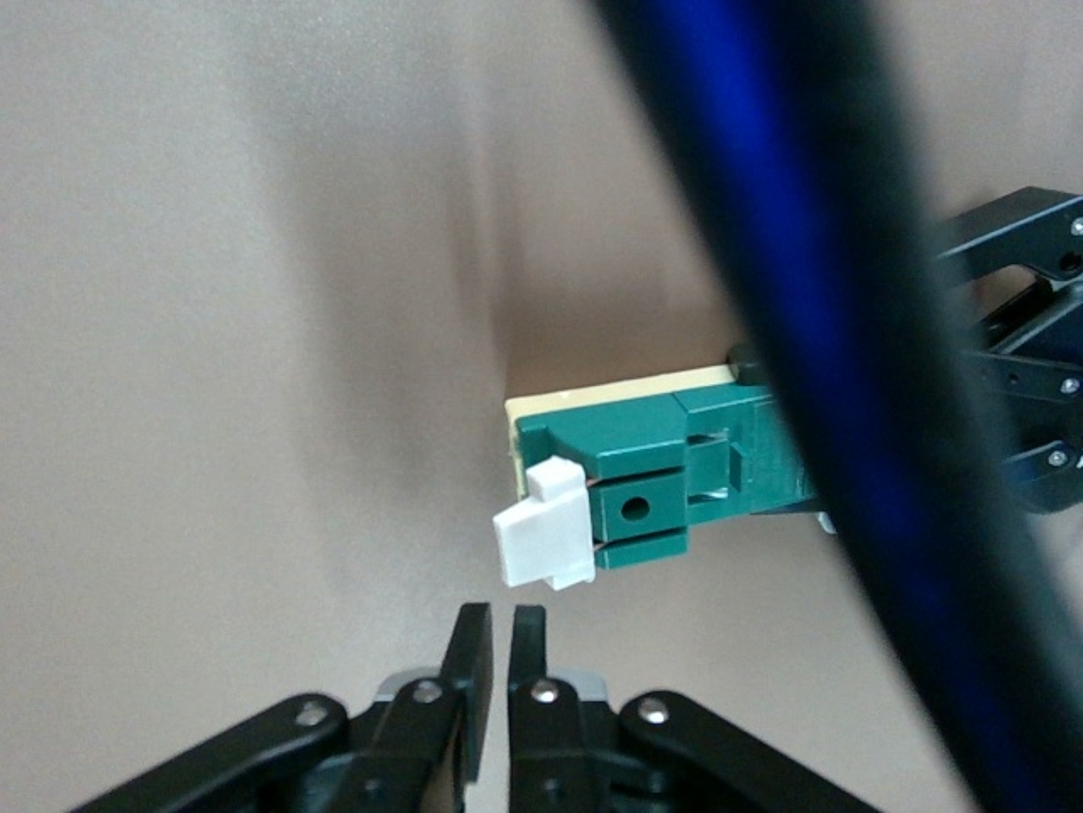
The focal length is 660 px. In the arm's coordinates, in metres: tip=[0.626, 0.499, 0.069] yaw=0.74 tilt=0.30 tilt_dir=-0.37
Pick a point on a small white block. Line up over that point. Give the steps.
Small white block: at (544, 534)
Spot straight below the gripper: (483, 496)
Offset right in the picture ~ 0.014 m
Offset up in the picture ~ 0.017 m (as if seen from straight overhead; perspective puts the point's pixel below the landing spot)
Picture right, in the arm's axes = (cos(yaw), sin(yaw)) = (cos(0.74), sin(0.74)) = (0.738, 0.674)
Picture up, in the arm's axes = (-sin(yaw), cos(yaw)) = (-0.674, 0.738)
Move = offset right * picture right + offset up * picture up = 0.014 * (0.738, 0.674) + 0.017 * (-0.674, 0.738) = (-0.001, 0.022) m
New position = tip + move = (0.626, 0.499) + (-0.001, 0.022) = (0.625, 0.521) m
Length of the move = sqrt((-0.001)**2 + 0.022**2) = 0.022 m
Already lined up (within 0.02 m)? 0.022 >= 0.02, so no
